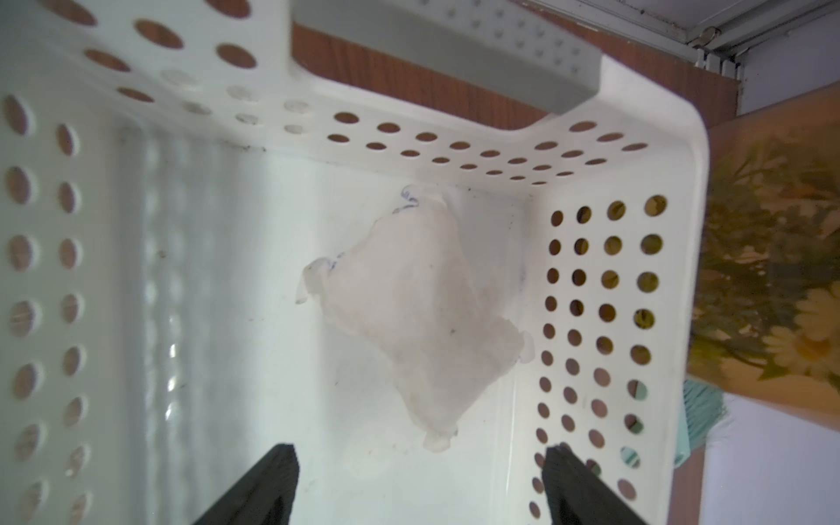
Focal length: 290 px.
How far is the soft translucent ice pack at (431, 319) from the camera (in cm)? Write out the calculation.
True size: about 7.7 cm
Opposite edges: (363, 239), (488, 386)
Size in the image = sqrt((488 - 363)^2 + (386 - 239)^2) = 193 px
Distance from the camera = focal length * true size / size in the image = 290 * 7.7 / 193 = 11.6 cm
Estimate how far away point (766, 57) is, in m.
0.28
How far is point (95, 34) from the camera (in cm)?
6.7
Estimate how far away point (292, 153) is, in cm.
12.2
